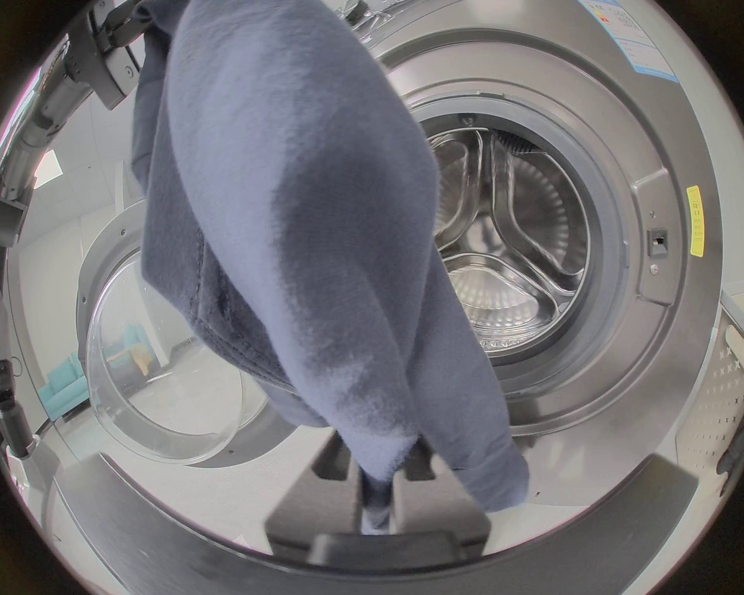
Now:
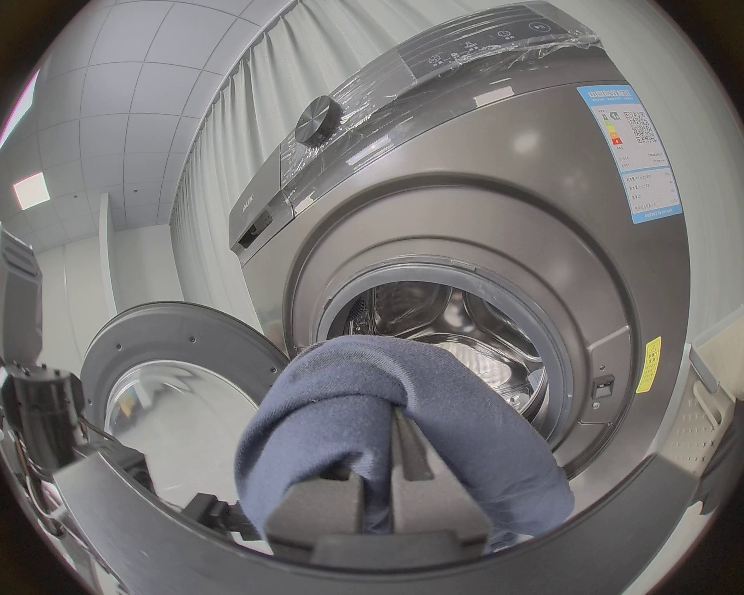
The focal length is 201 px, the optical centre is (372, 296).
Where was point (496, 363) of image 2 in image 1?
[523, 295]
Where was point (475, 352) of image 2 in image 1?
[501, 280]
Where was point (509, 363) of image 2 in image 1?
[537, 295]
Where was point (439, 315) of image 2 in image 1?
[463, 237]
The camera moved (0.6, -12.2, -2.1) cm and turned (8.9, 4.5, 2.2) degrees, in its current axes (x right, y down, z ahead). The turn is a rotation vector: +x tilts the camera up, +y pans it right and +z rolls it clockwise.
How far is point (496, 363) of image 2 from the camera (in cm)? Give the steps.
In image 1: (523, 295)
Lens distortion: too large to triangulate
Estimated depth ≈ 43.2 cm
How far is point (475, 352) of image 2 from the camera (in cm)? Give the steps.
In image 1: (501, 280)
Lens distortion: too large to triangulate
Estimated depth ≈ 45.5 cm
